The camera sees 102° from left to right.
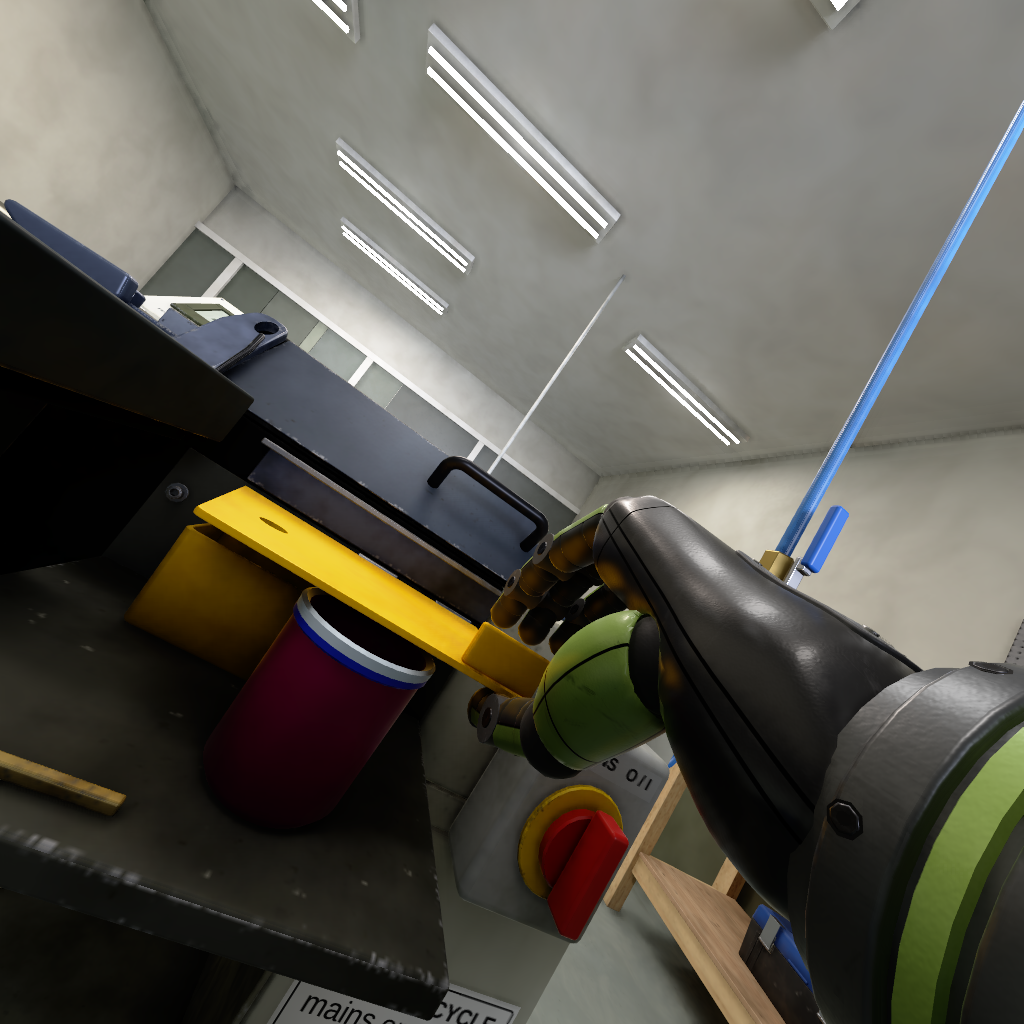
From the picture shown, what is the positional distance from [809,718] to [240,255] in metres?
6.434

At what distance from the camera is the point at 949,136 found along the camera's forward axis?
1.369m

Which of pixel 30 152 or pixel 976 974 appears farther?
pixel 30 152

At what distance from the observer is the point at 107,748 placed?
0.433 ft

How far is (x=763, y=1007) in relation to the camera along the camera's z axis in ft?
3.952

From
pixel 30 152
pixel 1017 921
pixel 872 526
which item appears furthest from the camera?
pixel 30 152

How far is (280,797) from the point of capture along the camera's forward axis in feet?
0.453

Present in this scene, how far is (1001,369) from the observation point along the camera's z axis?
187.5 centimetres

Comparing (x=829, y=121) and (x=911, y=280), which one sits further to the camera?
(x=911, y=280)

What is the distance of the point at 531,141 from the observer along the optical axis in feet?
7.133

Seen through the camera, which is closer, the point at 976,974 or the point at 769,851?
the point at 976,974

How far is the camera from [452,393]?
5.544 meters

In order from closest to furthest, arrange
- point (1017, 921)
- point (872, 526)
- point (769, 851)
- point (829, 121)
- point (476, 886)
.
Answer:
point (1017, 921), point (769, 851), point (476, 886), point (829, 121), point (872, 526)

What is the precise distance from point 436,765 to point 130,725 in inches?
7.79

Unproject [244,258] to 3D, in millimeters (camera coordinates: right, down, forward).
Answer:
(-3116, -2953, 4773)

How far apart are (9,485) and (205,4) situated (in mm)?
4523

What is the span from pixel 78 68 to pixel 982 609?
20.944ft

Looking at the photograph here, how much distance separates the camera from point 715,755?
6.7 centimetres

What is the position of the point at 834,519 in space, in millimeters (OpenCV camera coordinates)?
(328, 8, 417)

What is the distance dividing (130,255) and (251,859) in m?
6.202

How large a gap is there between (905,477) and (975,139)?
5.406 feet

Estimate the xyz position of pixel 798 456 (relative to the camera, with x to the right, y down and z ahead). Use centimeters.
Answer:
(221.0, -42.8, 316.2)

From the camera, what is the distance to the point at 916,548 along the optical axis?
2.119 meters
